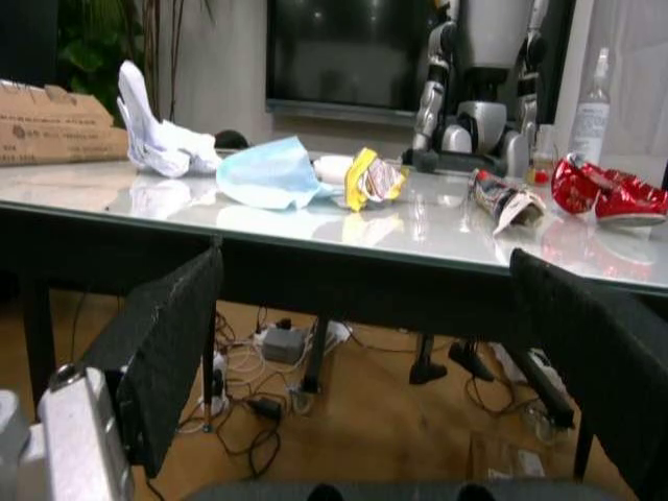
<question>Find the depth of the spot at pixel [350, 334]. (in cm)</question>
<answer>about 196.7 cm</answer>
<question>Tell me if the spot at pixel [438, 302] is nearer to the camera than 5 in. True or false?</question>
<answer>false</answer>
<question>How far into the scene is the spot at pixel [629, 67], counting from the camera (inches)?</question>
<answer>about 68.7 in</answer>
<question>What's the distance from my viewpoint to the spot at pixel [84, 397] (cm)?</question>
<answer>about 6.6 cm</answer>
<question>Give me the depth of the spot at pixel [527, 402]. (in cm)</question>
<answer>about 158.2 cm</answer>
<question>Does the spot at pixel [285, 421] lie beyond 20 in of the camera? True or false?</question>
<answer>true</answer>
